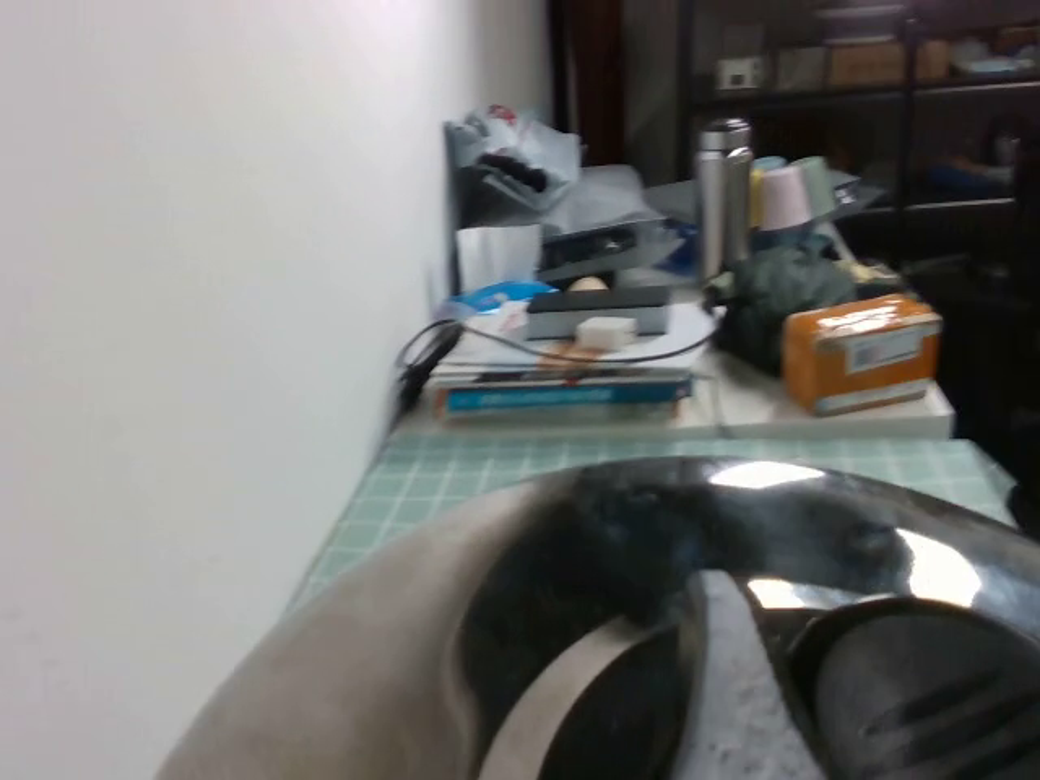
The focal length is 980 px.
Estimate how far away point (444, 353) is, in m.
1.283
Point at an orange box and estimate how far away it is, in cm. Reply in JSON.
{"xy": [857, 356], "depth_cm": 107.4}
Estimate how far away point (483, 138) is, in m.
1.629
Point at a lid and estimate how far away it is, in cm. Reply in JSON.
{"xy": [727, 134], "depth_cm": 183.1}
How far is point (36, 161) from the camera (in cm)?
52.8
